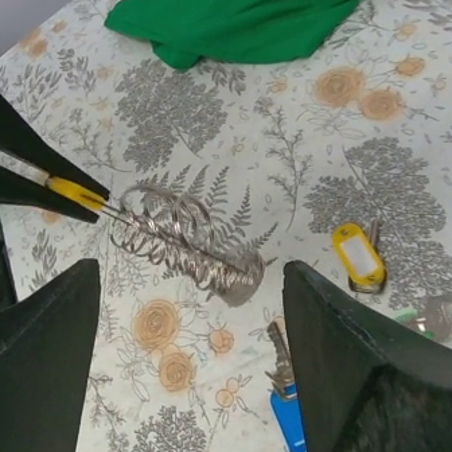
**Is the yellow-tagged key @ (363, 264) in the direction the gripper goes when it moves left in the camera image?**
no

**To bring the camera into contact with one of the yellow-tagged key @ (363, 264) or the yellow tag @ (70, 190), which needs more travel?**
the yellow-tagged key

**Which side of the image is free of the yellow tag @ (70, 190), left or right?**
right

**If the yellow tag @ (70, 190) were moved halfway toward the yellow-tagged key @ (363, 264), would it then be right of the yellow-tagged key @ (363, 264) in the camera's view?**
no

**If the two were slid sideways, each keeping its distance from the camera, until they overlapped in the picture, which of the yellow tag @ (70, 190) or the yellow-tagged key @ (363, 264) would be partly hidden?**
the yellow-tagged key

